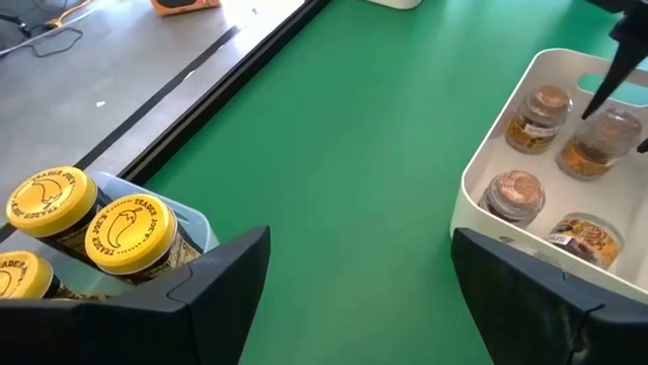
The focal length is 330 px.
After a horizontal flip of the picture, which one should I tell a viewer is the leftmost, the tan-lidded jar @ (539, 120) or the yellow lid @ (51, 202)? The tan-lidded jar
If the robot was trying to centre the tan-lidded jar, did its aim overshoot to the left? Yes
